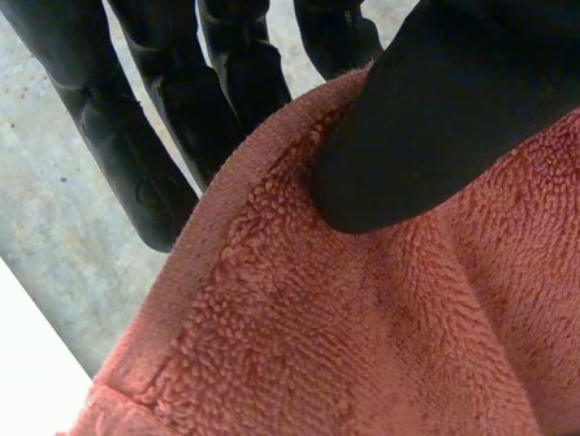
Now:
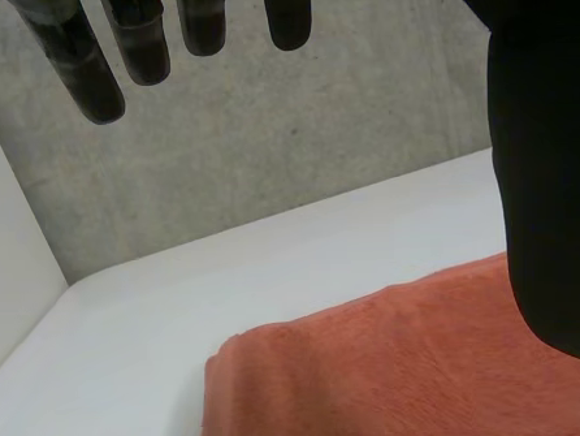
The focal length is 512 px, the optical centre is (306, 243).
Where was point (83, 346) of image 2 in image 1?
out of view
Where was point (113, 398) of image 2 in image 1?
out of view
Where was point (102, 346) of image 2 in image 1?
out of view
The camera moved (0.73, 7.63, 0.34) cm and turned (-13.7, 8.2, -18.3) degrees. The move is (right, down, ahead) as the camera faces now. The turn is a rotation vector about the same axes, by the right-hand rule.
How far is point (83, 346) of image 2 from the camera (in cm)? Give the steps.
Match in image 1: out of view, so can't triangulate
Depth by eye ≈ 47.5 cm
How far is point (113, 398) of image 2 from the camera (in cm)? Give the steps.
Match in image 1: out of view, so can't triangulate
Depth by eye ≈ 36.9 cm
